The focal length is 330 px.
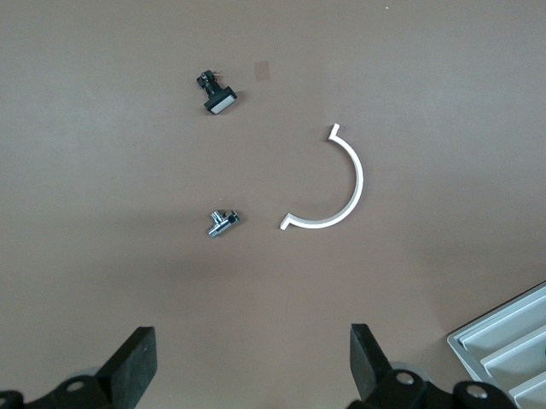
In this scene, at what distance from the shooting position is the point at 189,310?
0.61m

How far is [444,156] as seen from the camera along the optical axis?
53.7 centimetres

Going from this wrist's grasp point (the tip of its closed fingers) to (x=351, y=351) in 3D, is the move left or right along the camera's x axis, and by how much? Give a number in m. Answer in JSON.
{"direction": "right", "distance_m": 0.044}

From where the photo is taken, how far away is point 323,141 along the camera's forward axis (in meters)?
0.54

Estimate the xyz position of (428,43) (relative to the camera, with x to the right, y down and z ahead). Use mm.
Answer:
(237, -255, 508)

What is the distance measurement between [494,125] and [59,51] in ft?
2.36

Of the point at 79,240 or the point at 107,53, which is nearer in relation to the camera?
the point at 107,53

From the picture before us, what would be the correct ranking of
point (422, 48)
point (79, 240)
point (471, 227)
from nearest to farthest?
point (422, 48) → point (471, 227) → point (79, 240)

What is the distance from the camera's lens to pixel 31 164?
57.9 centimetres

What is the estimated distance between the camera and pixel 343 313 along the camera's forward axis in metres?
0.59

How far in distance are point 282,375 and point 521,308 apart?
431mm

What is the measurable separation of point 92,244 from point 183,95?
0.32m

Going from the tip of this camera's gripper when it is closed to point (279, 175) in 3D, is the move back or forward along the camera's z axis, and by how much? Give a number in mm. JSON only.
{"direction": "forward", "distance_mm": 394}

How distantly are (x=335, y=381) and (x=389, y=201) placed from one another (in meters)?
0.35

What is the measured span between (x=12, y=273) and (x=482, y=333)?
85.8 cm

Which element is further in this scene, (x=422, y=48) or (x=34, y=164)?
(x=34, y=164)

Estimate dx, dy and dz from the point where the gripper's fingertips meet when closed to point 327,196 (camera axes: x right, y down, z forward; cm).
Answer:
(9.7, -8.2, 39.6)

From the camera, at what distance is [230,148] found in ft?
1.82

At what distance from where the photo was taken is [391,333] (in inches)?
23.47

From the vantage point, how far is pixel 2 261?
24.27 inches

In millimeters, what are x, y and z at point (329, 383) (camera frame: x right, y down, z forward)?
(102, 330, 620)

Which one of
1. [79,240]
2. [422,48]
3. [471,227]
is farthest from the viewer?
[79,240]

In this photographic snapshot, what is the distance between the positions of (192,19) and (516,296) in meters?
0.72

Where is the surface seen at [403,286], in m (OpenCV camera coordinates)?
(0.226, 0.138, 0.580)

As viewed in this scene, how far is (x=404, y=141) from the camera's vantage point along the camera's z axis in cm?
53.6

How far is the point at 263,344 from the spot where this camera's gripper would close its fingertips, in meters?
0.49

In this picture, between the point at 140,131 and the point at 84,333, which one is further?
the point at 84,333
